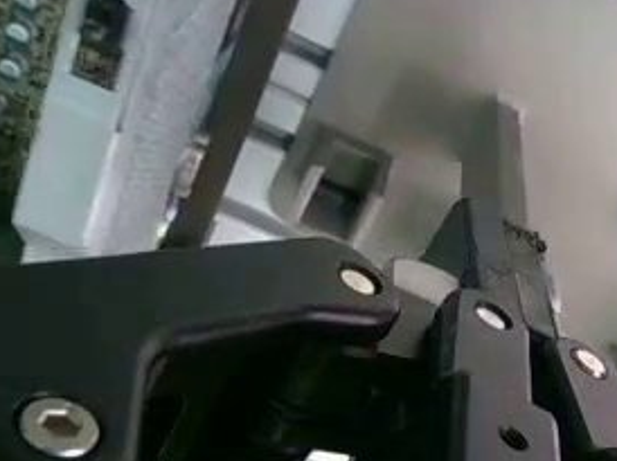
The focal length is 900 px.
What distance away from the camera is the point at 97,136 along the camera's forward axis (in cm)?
20.2

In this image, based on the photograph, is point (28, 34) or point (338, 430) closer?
point (338, 430)

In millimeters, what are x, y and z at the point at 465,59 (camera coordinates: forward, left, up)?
(346, -61, 66)

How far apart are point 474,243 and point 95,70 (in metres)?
0.09

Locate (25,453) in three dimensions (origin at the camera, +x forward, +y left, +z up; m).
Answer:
(0.071, 0.022, -0.017)

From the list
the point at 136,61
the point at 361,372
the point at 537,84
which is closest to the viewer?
the point at 361,372

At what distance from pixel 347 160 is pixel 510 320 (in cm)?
24.3

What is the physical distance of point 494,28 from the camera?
33.8 cm

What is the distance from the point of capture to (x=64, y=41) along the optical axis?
0.637 ft

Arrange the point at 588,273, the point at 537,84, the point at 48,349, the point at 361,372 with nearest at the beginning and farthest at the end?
the point at 48,349
the point at 361,372
the point at 537,84
the point at 588,273

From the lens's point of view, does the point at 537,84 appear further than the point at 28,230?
Yes

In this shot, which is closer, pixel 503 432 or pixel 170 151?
pixel 503 432

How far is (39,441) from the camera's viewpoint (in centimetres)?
7.3

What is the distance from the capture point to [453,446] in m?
0.09

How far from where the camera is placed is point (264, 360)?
0.11 m

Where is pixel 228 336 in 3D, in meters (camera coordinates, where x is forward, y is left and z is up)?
(0.097, 0.008, -0.011)

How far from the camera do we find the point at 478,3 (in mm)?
336

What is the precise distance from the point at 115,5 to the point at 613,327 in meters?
0.28

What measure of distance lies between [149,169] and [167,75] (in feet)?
0.14

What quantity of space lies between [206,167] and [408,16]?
0.10 metres

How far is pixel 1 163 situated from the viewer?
381 millimetres

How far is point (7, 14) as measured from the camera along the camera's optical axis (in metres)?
0.35

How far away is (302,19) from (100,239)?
6.26 inches
